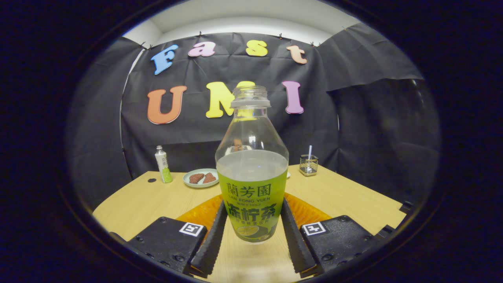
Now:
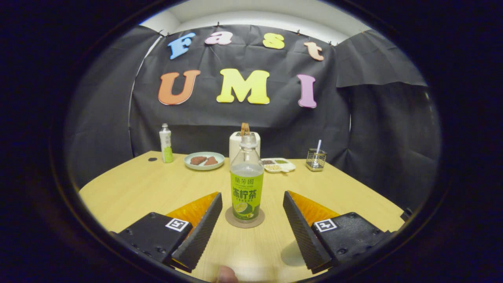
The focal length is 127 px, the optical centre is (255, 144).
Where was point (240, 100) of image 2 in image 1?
[229, 113]
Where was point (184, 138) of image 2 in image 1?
[180, 158]
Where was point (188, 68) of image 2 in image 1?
[174, 84]
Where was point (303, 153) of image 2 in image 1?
[295, 158]
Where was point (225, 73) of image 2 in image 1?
[211, 87]
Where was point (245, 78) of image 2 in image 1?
[231, 91]
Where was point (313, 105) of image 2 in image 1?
[301, 111]
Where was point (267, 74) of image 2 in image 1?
[252, 84]
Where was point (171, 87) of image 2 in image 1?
[159, 106]
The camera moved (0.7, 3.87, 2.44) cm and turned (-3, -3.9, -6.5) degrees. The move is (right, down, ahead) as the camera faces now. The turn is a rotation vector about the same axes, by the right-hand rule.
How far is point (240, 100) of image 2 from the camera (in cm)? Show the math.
In image 1: (229, 113)
Lens distortion: too large to triangulate
Depth by eye ≈ 74.2 cm
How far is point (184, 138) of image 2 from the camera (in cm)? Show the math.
In image 1: (180, 158)
Lens distortion: too large to triangulate
Depth by eye ≈ 71.6 cm
